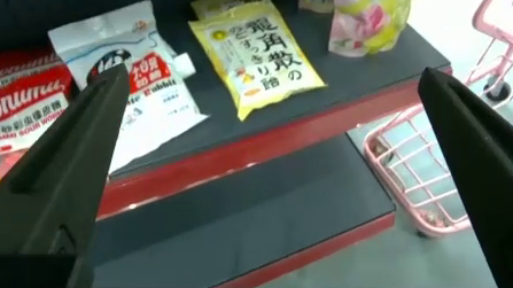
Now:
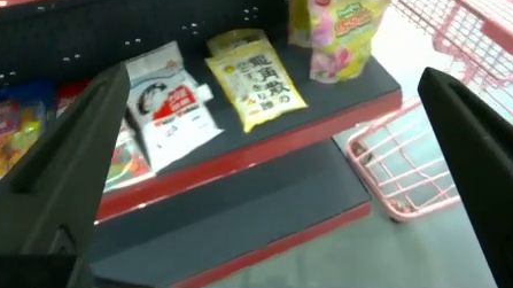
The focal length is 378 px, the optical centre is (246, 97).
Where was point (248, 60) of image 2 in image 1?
[246, 24]
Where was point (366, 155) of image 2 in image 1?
[388, 155]
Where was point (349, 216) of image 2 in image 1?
[369, 229]
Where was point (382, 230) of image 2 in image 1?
[409, 247]
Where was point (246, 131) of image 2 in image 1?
[240, 117]
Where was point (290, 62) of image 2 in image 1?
[301, 30]
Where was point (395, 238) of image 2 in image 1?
[425, 257]
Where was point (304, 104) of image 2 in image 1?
[322, 83]
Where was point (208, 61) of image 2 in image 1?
[191, 25]
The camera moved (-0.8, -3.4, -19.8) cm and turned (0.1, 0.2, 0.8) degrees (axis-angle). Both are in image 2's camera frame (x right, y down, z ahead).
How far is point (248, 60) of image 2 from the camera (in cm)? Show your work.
Same point in image 1: (246, 24)
Lens distortion: small
Corrected for the turn = (246, 24) rotated by (-0.1, -0.2, -0.8) degrees = (244, 25)
Shift in y = 25 − 60 = -35 px
Pixels from centre = 25 − 97 = -72 px
Depth = (focal length × move down − pixels from centre × move ahead) ÷ shift = (378 × (-3.4) − (-72) × (-19.8)) ÷ (-35) = (-1285.2 − 1425.6) ÷ (-35) = -2710.8 ÷ (-35) = 77.5 cm
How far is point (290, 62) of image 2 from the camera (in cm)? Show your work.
Same point in image 1: (301, 30)
Lens distortion: small
Corrected for the turn = (301, 30) rotated by (-0.1, -0.2, -0.8) degrees = (299, 30)
Shift in y = 30 − 62 = -32 px
Pixels from centre = 30 − 97 = -67 px
Depth = (focal length × move down − pixels from centre × move ahead) ÷ shift = (378 × (-3.4) − (-67) × (-19.8)) ÷ (-32) = (-1285.2 − 1326.6) ÷ (-32) = -2611.8 ÷ (-32) = 81.6 cm
